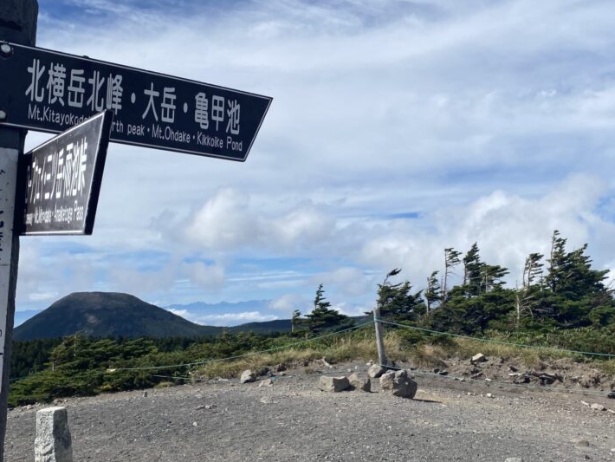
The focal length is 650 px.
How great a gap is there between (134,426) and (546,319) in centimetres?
1603

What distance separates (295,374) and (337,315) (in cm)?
1147

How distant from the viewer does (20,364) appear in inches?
775

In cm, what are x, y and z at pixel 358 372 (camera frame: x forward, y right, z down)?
(1183, 93, 257)

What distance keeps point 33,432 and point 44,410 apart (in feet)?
9.09

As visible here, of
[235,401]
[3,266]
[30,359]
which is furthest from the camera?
[30,359]

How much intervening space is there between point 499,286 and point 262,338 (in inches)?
437

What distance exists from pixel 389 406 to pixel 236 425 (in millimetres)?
2139

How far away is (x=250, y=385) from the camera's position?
37.7 feet

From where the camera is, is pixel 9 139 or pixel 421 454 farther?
pixel 421 454

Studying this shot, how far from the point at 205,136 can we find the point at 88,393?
9.89m

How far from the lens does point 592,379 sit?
11.8 meters

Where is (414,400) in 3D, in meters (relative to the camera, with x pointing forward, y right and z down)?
(9.67, 1.60, 2.52)

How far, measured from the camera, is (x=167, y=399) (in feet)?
33.8

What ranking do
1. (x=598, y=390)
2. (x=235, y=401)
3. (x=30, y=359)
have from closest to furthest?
1. (x=235, y=401)
2. (x=598, y=390)
3. (x=30, y=359)

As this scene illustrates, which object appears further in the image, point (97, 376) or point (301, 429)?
point (97, 376)

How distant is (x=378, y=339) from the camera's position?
11772mm

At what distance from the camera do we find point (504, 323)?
1998 cm

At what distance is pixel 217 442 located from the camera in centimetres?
733

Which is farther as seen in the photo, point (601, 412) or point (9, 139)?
point (601, 412)

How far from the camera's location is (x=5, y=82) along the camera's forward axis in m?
3.14

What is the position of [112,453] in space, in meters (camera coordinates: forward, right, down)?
(7.27, -2.14, 2.45)

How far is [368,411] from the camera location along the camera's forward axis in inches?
333
